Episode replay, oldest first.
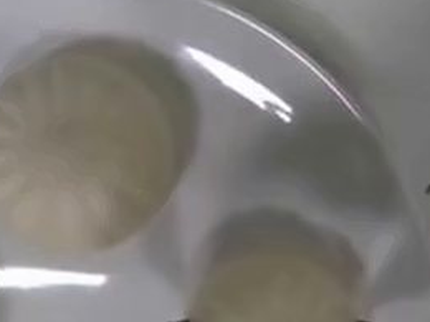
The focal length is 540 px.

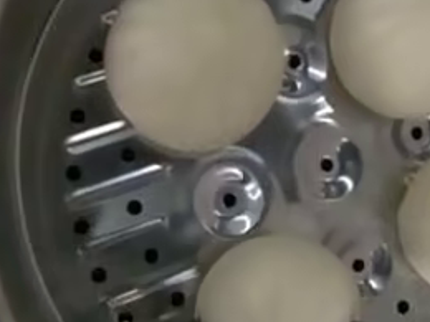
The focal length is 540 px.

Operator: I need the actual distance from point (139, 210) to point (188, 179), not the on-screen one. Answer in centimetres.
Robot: approx 2.6 cm
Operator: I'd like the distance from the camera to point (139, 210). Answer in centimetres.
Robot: About 24.5 cm from the camera.
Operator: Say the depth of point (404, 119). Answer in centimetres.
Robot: Its depth is about 26.7 cm.
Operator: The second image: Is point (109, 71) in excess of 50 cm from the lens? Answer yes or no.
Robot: no
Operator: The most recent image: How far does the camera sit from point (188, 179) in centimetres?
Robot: Depth: 24.8 cm.
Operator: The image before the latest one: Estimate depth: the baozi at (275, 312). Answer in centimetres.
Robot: It's about 22.5 cm away.
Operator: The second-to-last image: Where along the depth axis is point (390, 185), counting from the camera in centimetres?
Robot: It's 23.3 cm away.
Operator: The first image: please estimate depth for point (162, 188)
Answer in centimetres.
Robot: It's roughly 22.4 cm from the lens.
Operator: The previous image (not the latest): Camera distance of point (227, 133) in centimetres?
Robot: I'd say 24.2 cm.
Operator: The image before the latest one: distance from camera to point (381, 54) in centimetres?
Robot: I'd say 25.6 cm.
